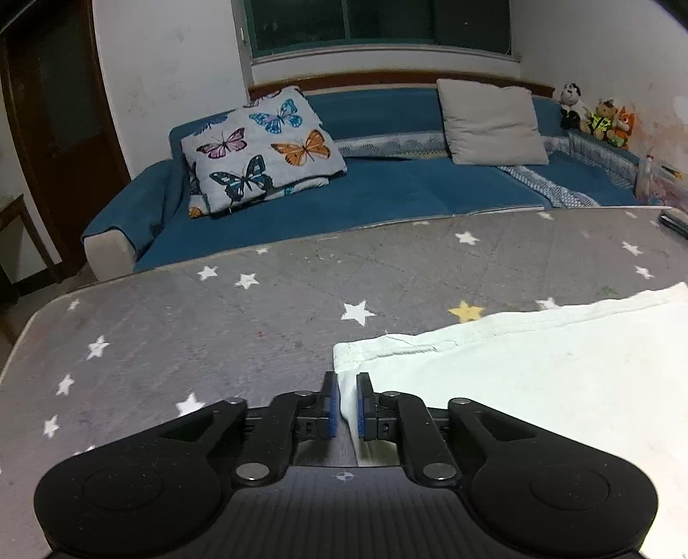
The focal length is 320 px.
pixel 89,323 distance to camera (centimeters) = 26.7
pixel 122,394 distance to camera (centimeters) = 19.9
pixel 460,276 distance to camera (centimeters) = 26.4
